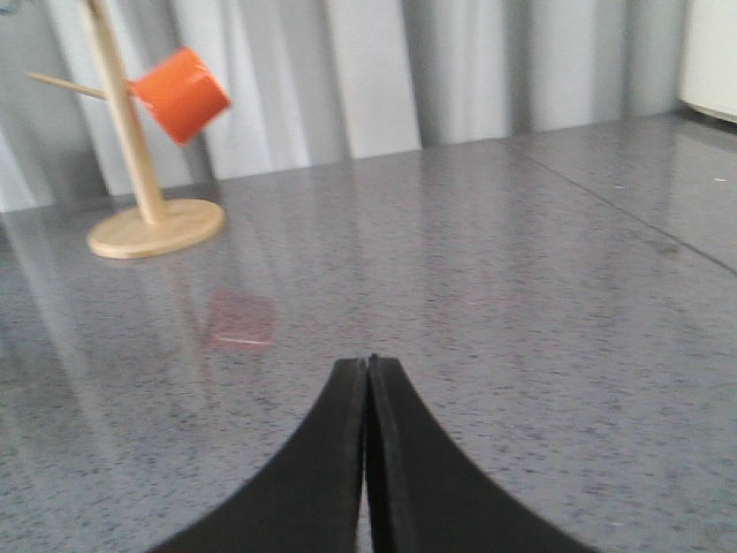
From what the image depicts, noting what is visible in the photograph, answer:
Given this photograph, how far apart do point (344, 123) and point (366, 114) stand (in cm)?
3.3

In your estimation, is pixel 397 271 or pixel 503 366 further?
pixel 397 271

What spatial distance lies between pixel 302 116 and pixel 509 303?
0.448 meters

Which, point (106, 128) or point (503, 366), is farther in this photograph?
point (106, 128)

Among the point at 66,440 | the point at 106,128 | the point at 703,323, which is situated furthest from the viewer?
the point at 106,128

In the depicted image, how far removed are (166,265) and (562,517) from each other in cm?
40.1

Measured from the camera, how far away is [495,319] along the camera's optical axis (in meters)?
0.383

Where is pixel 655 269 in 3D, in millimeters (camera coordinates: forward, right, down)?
(426, 217, 4)

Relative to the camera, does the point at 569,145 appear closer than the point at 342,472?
No

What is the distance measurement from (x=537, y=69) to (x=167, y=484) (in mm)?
712

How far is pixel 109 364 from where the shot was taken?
1.252ft

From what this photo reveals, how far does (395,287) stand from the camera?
0.440 meters

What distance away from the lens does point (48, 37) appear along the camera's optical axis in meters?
0.670

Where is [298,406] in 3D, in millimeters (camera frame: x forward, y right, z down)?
(322, -37, 81)

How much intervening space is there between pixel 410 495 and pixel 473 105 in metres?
0.765

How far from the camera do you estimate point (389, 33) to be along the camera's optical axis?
2.338 feet

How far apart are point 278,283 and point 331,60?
38.4 cm

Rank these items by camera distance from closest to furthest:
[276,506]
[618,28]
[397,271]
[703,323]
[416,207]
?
1. [276,506]
2. [703,323]
3. [397,271]
4. [416,207]
5. [618,28]

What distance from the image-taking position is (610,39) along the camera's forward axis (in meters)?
0.780

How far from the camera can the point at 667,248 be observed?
455mm

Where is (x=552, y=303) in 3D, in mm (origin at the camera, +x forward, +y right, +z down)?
(396, 131, 28)

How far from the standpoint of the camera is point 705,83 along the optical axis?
2.475ft

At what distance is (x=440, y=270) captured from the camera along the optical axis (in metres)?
0.458
